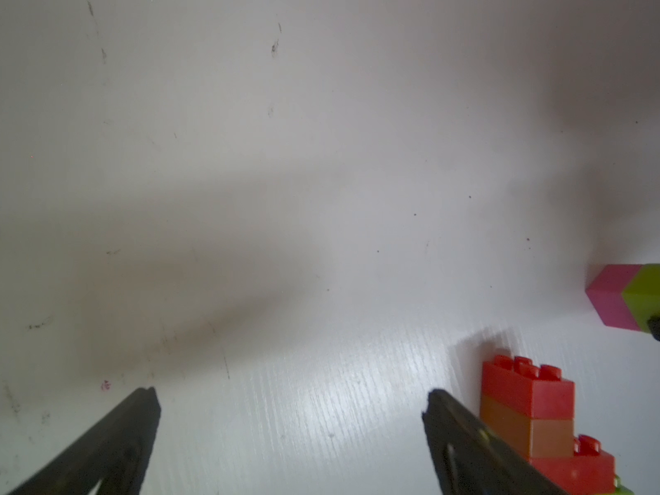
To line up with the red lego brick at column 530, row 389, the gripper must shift right.
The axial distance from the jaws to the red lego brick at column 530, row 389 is 4.1 cm.
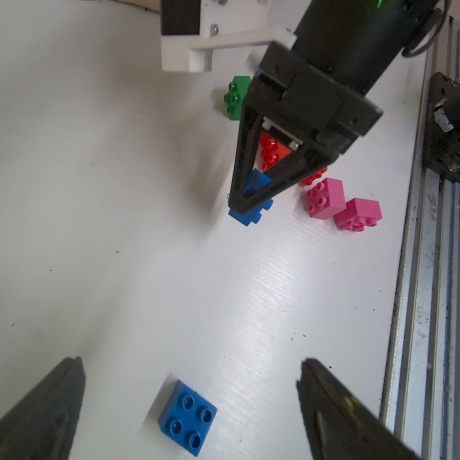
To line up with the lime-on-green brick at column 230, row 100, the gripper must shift right.
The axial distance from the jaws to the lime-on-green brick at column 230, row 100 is 26.8 cm.
